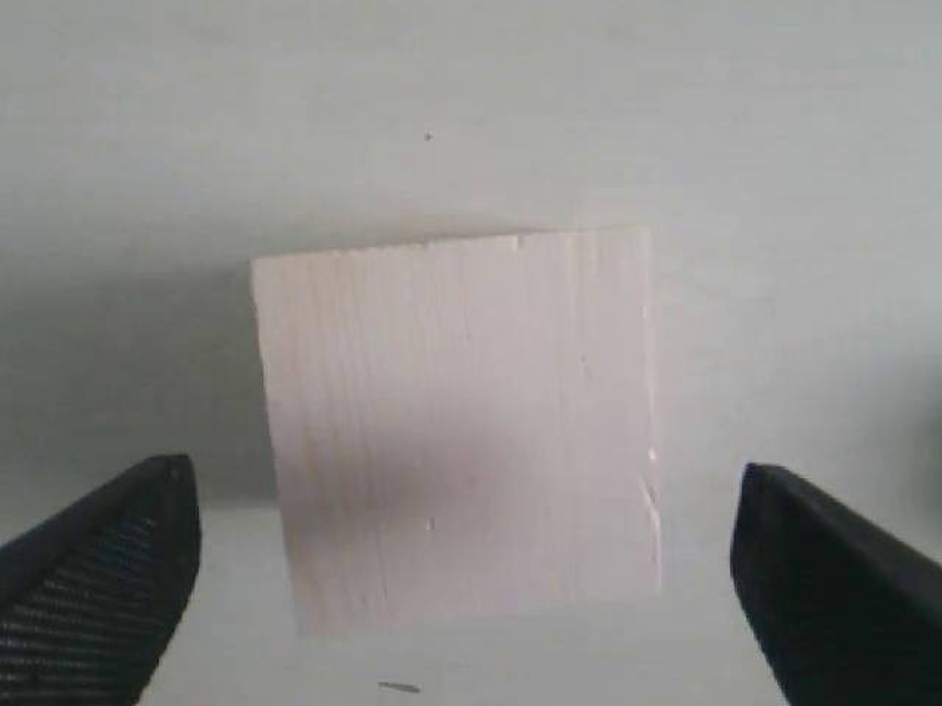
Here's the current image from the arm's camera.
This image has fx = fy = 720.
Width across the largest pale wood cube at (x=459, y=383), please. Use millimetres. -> roughly 78 mm
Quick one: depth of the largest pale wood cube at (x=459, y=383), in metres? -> roughly 0.149 m
